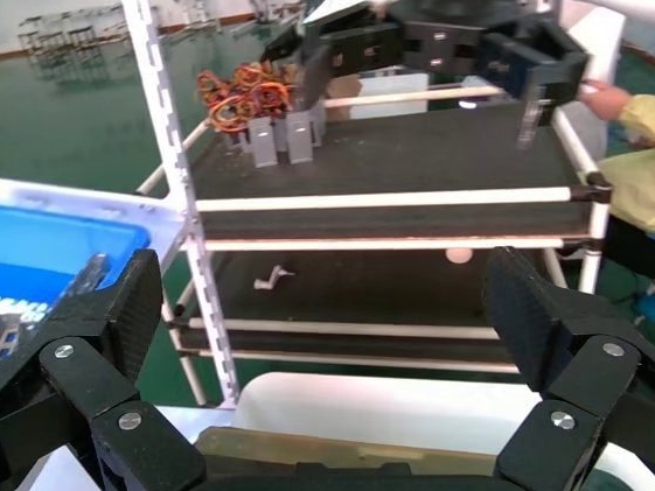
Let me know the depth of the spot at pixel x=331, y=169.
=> Roughly 4.5 feet.
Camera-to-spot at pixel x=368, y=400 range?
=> Approximately 2.5 feet.
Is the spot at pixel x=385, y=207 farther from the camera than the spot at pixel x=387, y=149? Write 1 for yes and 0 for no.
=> 0
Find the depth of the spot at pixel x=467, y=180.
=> 4.0 feet, roughly.
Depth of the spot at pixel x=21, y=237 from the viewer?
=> That's 1.7 feet.
